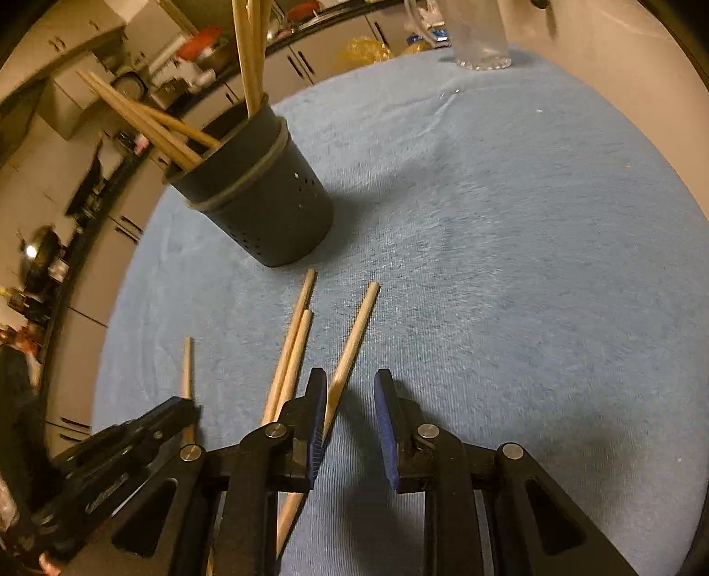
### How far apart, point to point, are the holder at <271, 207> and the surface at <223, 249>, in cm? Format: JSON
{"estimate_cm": 11.5}

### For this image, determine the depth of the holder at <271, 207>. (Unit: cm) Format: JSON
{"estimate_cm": 15.4}

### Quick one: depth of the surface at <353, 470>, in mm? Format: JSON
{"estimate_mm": 115}

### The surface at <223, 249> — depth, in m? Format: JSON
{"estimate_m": 0.241}

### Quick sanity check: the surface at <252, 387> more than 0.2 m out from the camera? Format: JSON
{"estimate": false}

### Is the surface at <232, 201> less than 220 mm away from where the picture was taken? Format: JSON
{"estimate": true}

